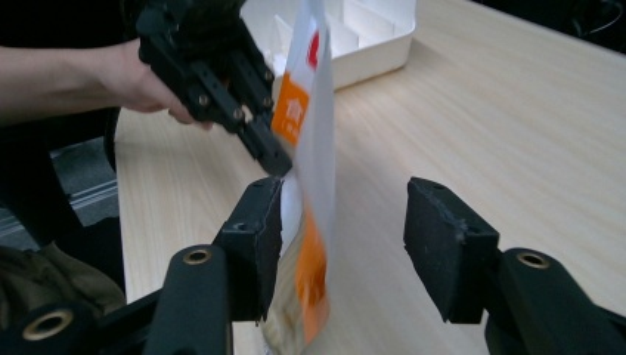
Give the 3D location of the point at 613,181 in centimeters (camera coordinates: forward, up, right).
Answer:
(27.2, -0.3, 25.7)

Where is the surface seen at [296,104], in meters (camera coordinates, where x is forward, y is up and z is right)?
(0.175, 0.040, -0.009)

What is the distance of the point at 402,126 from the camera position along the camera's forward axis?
34.9 centimetres

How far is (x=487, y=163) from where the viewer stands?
0.986ft

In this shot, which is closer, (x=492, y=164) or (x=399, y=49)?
(x=492, y=164)

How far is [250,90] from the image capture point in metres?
0.227

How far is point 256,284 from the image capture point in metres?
0.073

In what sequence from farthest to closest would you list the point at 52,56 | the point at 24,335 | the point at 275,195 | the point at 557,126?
the point at 557,126
the point at 52,56
the point at 275,195
the point at 24,335

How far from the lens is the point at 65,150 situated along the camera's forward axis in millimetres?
1425

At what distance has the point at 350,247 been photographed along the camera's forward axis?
25.6 centimetres

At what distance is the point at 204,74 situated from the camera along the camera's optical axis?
0.206 meters

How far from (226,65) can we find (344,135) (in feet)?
0.514

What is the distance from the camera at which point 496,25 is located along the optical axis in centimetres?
48.7

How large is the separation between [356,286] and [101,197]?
1301 mm

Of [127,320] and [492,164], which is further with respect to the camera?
[492,164]

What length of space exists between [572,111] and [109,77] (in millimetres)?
448

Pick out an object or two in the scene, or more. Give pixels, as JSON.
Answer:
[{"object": "pouch", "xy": [313, 148]}]

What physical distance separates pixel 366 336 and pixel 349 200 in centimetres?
11.5
